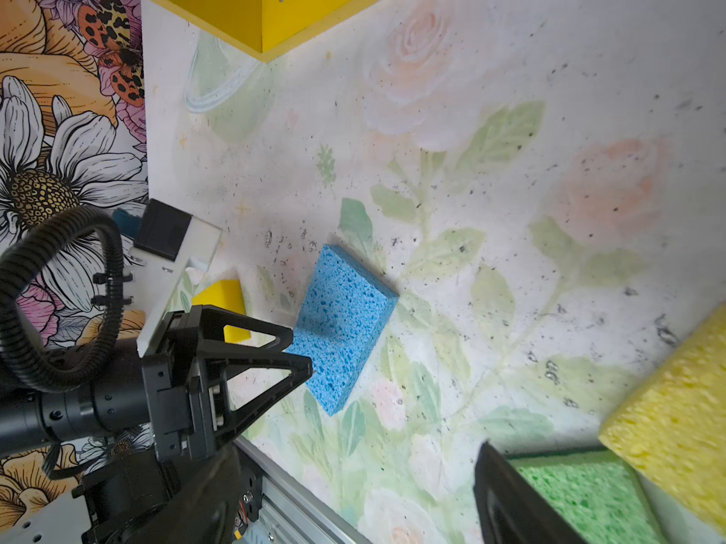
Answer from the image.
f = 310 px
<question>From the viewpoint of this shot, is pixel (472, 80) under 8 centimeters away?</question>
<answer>Nope.</answer>
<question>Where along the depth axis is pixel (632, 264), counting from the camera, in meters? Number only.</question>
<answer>0.151</answer>
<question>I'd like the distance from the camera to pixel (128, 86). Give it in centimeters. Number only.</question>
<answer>55.2</answer>
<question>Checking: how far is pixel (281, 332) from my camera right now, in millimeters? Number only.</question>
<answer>276</answer>
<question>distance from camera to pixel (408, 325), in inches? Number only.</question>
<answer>9.0</answer>
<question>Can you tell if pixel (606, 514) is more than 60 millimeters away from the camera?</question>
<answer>Yep.</answer>
